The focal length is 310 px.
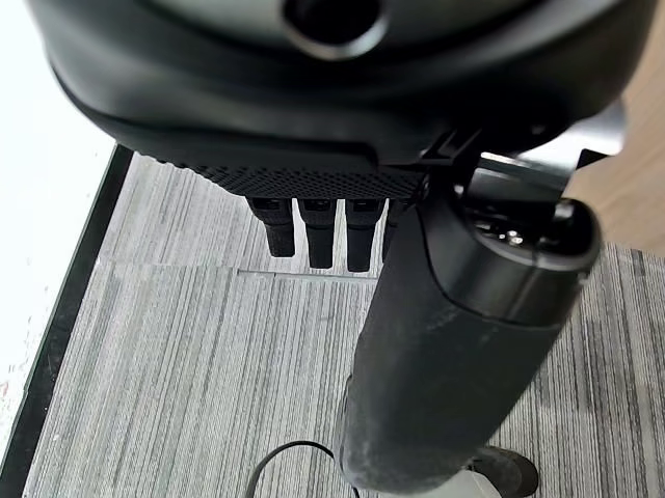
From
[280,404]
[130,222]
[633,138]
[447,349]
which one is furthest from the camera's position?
[130,222]

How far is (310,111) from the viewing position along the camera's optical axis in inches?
2.04

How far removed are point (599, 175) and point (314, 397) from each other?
19.56 inches

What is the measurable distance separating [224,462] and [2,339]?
436 millimetres

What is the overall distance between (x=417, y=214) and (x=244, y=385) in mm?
541

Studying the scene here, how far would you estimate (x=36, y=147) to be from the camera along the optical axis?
22.39 inches

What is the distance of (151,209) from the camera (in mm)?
670

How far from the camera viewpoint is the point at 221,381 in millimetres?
531

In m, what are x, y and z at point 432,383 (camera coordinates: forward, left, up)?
(0.067, -0.018, -0.026)

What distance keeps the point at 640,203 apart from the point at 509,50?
0.499 meters

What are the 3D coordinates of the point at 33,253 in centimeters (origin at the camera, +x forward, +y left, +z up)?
(57.0, 57.2, 1.3)

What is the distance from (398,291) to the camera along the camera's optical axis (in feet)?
0.221

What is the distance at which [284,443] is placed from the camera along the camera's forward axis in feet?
1.588

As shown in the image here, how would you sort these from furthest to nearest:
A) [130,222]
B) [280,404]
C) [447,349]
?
1. [130,222]
2. [280,404]
3. [447,349]

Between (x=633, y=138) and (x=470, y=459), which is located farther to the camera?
(x=633, y=138)

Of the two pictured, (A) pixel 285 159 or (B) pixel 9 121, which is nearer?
(A) pixel 285 159

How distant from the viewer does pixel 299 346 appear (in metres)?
0.530

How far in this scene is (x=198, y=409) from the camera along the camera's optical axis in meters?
0.523

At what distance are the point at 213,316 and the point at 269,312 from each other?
4.17 inches

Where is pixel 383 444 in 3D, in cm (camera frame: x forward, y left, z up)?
(8.3, -1.0, -4.9)

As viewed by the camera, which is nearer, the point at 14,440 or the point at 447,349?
the point at 447,349

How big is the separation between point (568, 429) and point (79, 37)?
58.1cm

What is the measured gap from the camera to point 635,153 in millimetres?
334
